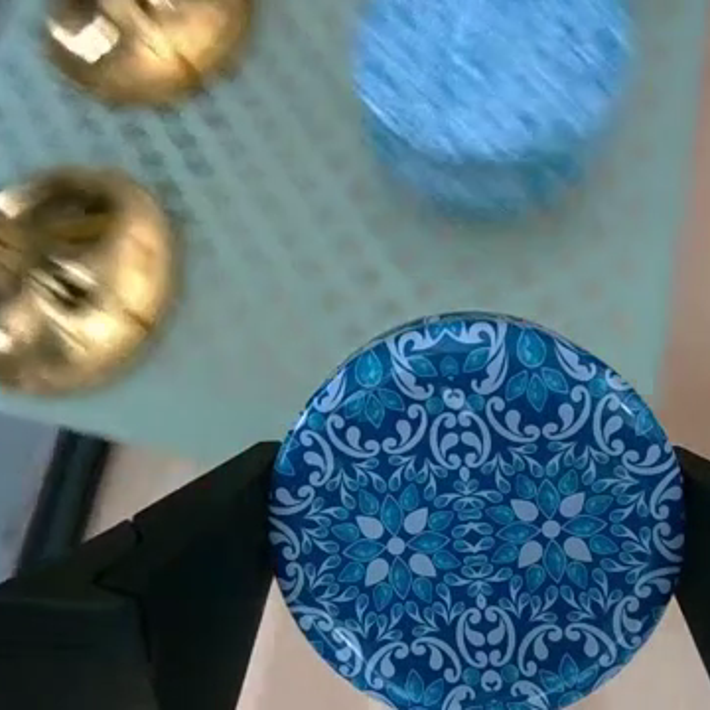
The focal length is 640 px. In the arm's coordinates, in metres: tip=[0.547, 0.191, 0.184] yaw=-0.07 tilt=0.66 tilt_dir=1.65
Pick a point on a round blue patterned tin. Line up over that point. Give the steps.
Round blue patterned tin: at (474, 523)
Spot straight below the gripper: (465, 473)
Gap right in the picture ≈ 0.002 m
Gap up in the picture ≈ -0.010 m
Picture right, in the arm's axes = (cos(yaw), sin(yaw)) = (cos(-0.07), sin(-0.07)) = (0.998, -0.070)
Picture up, in the arm's axes = (-sin(yaw), cos(yaw)) = (0.070, 0.998)
Move = gap right × picture right + gap up × picture up = 0.002 × (0.998, -0.070) + (-0.010) × (0.070, 0.998) = (0.001, -0.010) m
Target = tip + move = (0.547, 0.191) + (0.001, -0.010) = (0.548, 0.181) m
Length of the move = √(0.001² + (-0.010)²) = 0.010 m
Lined up before moving (within 0.02 m)? 0.010 < 0.02, so yes
